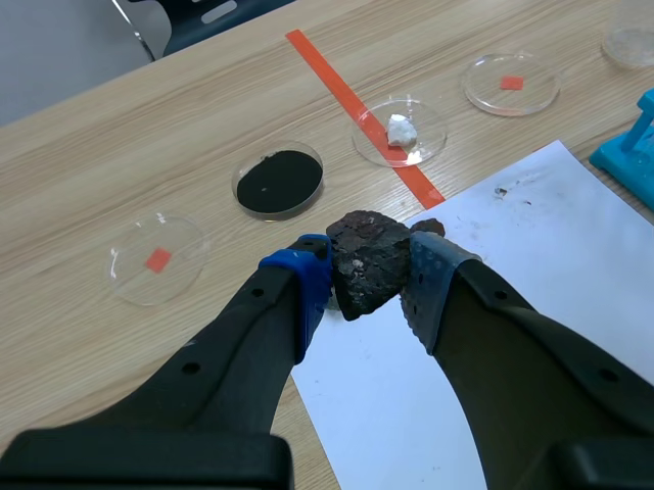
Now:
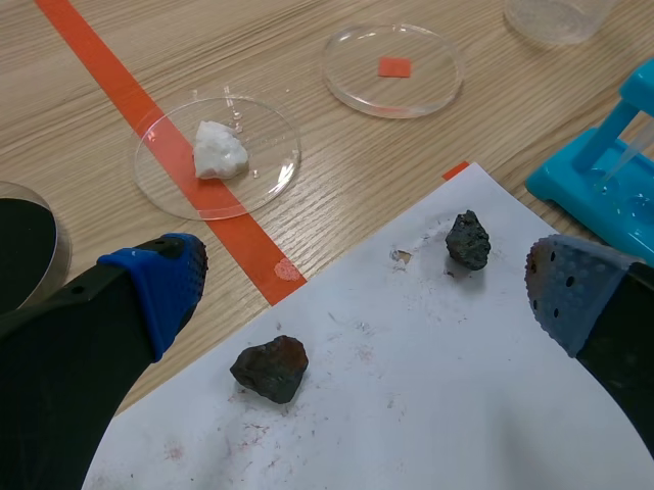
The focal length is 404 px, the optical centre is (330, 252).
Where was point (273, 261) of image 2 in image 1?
[428, 189]
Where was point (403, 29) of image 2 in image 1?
[521, 56]
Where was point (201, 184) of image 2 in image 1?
[390, 148]
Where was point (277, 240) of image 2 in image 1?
[430, 179]
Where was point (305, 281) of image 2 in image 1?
[444, 200]
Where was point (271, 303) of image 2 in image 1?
[426, 209]
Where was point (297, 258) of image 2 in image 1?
[441, 189]
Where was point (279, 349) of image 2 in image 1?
[432, 223]
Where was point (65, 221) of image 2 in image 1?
[320, 162]
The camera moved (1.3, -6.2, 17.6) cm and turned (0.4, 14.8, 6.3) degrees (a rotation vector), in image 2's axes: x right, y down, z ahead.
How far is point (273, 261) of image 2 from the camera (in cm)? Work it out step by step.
In image 1: (428, 189)
Lens distortion: small
Without the rotation = (428, 189) rotated by (-0.4, -14.8, -6.3) degrees = (315, 189)
Shift in y = 189 - 261 = -72 px
Pixels from centre = 189 - 252 = -63 px
Depth = (focal length * move down - pixels from centre * move ahead) / shift = (404 * (-6.2) - (-63) * 17.6) / (-72) = (-2504.8 - (-1108.8)) / (-72) = -1396 / (-72) = 19.4 cm
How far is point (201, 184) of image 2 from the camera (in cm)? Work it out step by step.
In image 1: (390, 148)
Lens distortion: small
Without the rotation = (390, 148) rotated by (-0.4, -14.8, -6.3) degrees = (274, 151)
Shift in x = 274 - 201 = 73 px
Pixels from centre = 274 - 330 = -56 px
Depth = (focal length * move right - pixels from centre * move ahead) / shift = (404 * 1.3 - (-56) * 17.6) / 73 = (525.2 - (-985.6)) / 73 = 1510.8 / 73 = 20.7 cm
